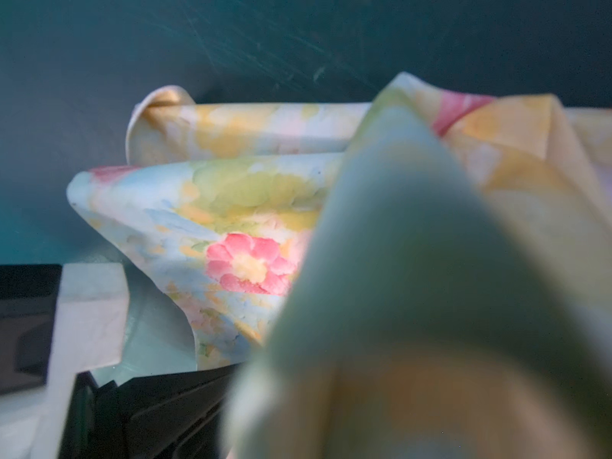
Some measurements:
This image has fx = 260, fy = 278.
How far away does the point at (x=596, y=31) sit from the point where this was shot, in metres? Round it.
0.07 metres
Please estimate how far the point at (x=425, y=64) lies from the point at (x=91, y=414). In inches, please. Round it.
8 inches
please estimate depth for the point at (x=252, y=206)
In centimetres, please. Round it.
10 centimetres
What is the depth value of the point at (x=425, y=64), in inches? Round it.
3 inches
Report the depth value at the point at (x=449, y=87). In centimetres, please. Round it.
9 centimetres
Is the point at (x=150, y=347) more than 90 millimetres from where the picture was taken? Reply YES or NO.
YES
